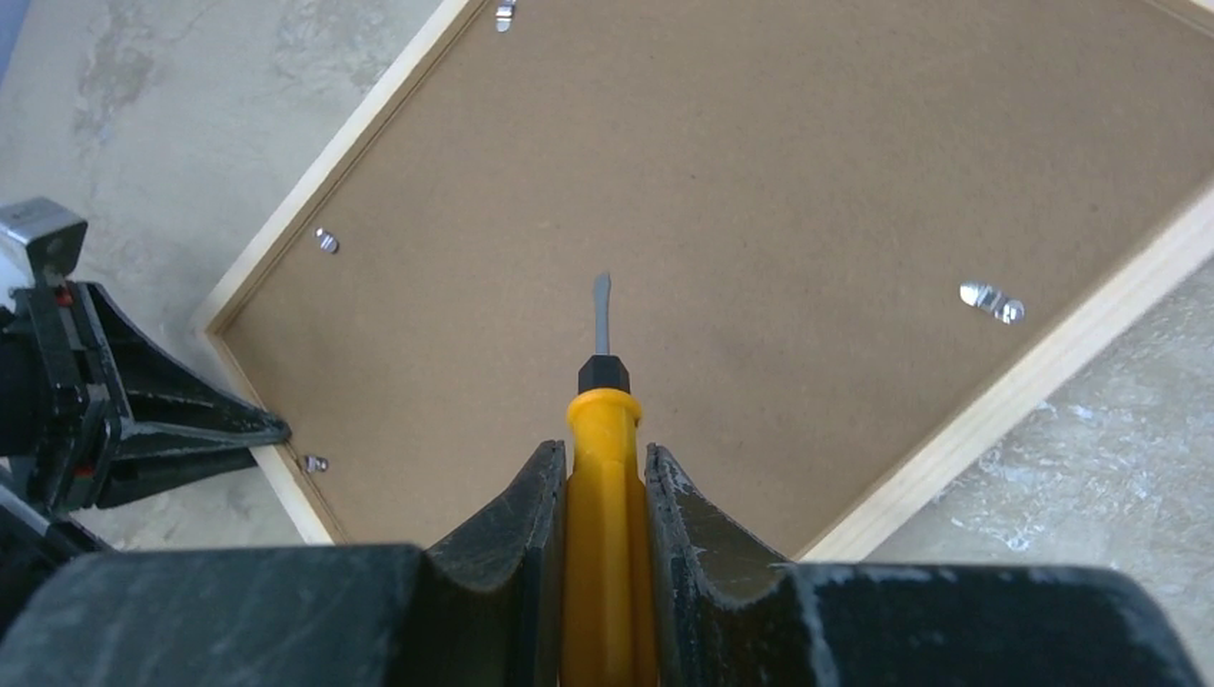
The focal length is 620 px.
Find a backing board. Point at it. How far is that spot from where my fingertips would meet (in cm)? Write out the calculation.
Where the fingertips would meet: pixel (610, 462), depth ≈ 14.8 cm
Backing board: pixel (773, 213), depth ≈ 26.4 cm
Ahead = object depth - fingertip depth = 26.4 - 14.8 = 11.6 cm
Right of the fingertips ≈ 6.8 cm
Down from the fingertips ≈ -8.5 cm
Total distance = sqrt(ahead^2 + right^2 + down^2) = sqrt(11.6^2 + 6.8^2 + (-8.5)^2) = 15.9 cm
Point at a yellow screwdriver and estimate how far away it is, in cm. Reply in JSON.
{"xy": [603, 530], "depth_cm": 9.1}
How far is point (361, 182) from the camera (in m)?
0.345
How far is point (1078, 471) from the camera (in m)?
0.225
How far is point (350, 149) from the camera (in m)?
0.349
